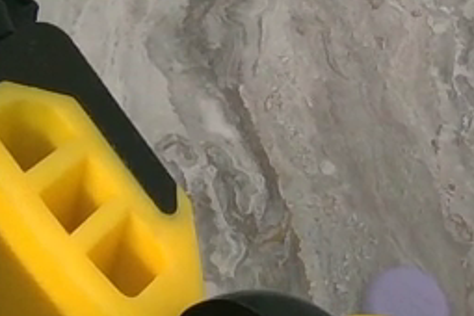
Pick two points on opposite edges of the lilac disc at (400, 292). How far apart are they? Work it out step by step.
True span ~ 4.8 cm
Edge pixels: (370, 284), (451, 306)
Span in pixels = sqrt((451 - 370)**2 + (306 - 284)**2) = 84 px
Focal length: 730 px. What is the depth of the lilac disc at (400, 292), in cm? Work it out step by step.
Distance from the camera = focal length * true span / span in pixels = 730 * 4.8 / 84 = 41.7 cm
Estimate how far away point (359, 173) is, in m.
0.484
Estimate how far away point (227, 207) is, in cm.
45.3
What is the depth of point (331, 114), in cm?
51.1
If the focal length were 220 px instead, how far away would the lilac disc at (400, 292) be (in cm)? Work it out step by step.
Distance from the camera = focal length * true span / span in pixels = 220 * 4.8 / 84 = 12.6 cm
